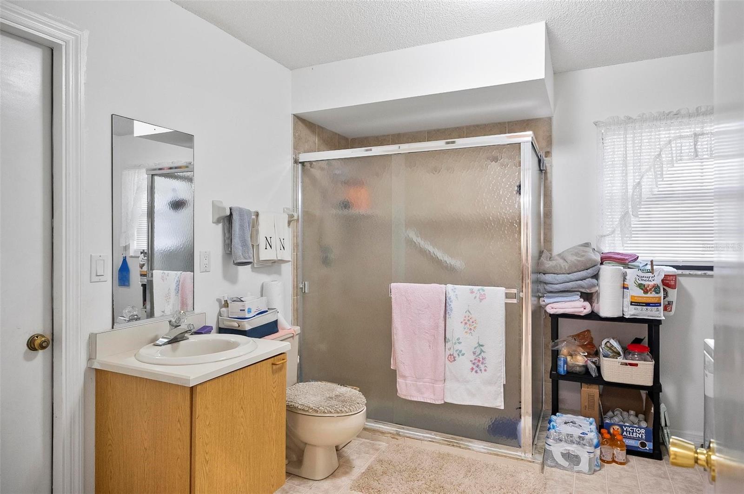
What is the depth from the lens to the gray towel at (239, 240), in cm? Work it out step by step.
Edges: (240, 207), (241, 266)
Physical span parallel to the image plane ≈ 33.8 cm
Span in pixels = √((241 - 240)² + (266 - 207)²) = 59 px
Focal length ≈ 410 px
Distance from the camera = focal length × physical span / span in pixels = 410 × 33.8 / 59 = 234.9 cm
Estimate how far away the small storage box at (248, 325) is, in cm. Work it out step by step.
Edges: (218, 330), (277, 321)
Physical span parallel to the image plane ≈ 34.1 cm
Span in pixels = √((277 - 218)² + (330 - 321)²) = 60 px
Distance from the camera = focal length × physical span / span in pixels = 410 × 34.1 / 60 = 233.0 cm
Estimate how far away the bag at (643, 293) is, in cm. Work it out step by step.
Edges: (645, 267), (645, 318)
Physical span parallel to the image plane ≈ 30.2 cm
Span in pixels = 318 - 267 = 51 px
Distance from the camera = focal length × physical span / span in pixels = 410 × 30.2 / 51 = 242.8 cm
